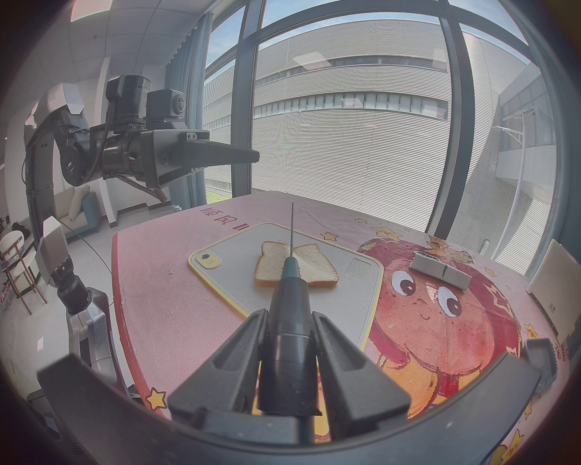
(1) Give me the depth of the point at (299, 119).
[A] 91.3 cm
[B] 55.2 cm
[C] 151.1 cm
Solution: [A] 91.3 cm
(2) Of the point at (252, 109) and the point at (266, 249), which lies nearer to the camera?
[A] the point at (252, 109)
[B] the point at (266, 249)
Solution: [B] the point at (266, 249)
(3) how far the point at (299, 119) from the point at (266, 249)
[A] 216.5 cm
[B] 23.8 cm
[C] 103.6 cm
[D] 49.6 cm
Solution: [C] 103.6 cm
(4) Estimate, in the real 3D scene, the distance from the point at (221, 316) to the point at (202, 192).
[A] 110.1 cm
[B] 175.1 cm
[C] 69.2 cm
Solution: [B] 175.1 cm
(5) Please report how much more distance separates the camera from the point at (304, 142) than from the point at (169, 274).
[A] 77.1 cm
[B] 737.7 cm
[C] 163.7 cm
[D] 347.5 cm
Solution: [A] 77.1 cm
